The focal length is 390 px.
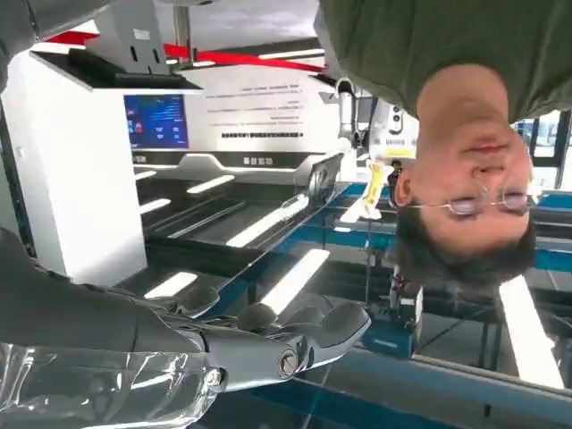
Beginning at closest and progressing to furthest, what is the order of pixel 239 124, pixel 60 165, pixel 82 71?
pixel 82 71
pixel 60 165
pixel 239 124

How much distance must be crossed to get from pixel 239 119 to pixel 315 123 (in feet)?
4.453

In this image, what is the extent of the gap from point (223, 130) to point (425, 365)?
5582mm

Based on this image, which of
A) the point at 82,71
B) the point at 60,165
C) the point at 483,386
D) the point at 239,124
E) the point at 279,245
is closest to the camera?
the point at 82,71

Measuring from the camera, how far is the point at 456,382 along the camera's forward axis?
6.591ft

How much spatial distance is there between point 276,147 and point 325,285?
373.4 cm

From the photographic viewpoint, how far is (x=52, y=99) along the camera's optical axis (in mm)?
2862

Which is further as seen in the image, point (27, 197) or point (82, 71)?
point (27, 197)

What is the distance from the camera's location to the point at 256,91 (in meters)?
6.444

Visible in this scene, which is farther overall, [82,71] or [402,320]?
[402,320]

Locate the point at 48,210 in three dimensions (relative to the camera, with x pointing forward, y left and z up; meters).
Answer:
(2.940, 1.899, 0.033)

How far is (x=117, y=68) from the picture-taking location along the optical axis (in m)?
1.143

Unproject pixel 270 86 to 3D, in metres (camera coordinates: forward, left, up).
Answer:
(6.347, 0.270, 2.110)

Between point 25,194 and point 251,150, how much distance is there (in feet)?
13.526

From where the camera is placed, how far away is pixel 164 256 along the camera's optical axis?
386.4 cm

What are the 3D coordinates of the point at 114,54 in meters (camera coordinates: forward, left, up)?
(1.145, 0.526, 0.490)

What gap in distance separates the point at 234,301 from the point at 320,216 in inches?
72.24

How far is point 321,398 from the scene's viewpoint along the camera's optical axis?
7.619ft

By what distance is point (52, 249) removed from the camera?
3.069m

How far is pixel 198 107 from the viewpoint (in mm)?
6844

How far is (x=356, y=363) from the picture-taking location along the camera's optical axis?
2.231 m

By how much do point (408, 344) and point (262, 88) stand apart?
5327 millimetres

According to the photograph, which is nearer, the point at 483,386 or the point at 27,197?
the point at 483,386
